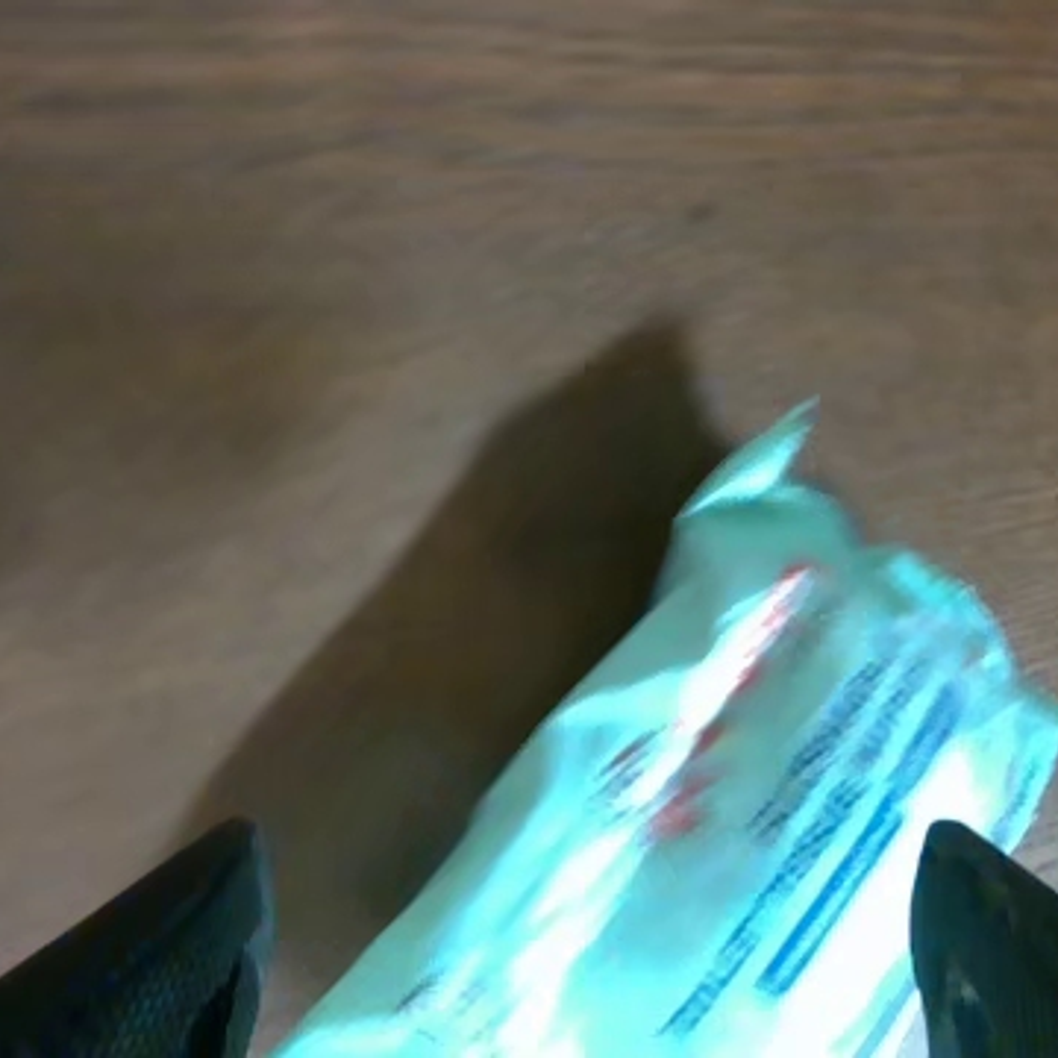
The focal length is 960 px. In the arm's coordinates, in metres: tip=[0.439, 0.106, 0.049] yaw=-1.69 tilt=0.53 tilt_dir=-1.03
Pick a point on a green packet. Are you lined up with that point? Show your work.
Green packet: pixel (659, 912)
Spot straight below the gripper: (420, 713)
Offset right in the image ≈ 0.020 m
Offset up in the image ≈ -0.017 m
Image right, in the arm's axes = (cos(yaw), sin(yaw)) = (cos(-1.69), sin(-1.69)) = (-0.119, -0.993)
Image up, in the arm's axes = (-sin(yaw), cos(yaw)) = (0.993, -0.119)
Move = offset right × image right + offset up × image up = 0.020 × (-0.119, -0.993) + (-0.017) × (0.993, -0.119) = (-0.019, -0.018) m
Target = tip + move = (0.439, 0.106) + (-0.019, -0.018) = (0.420, 0.088) m
Distance to move = √((-0.019)² + (-0.018)²) = 0.026 m
Lined up (within 0.02 m)? 0.026 ≥ 0.02, so no
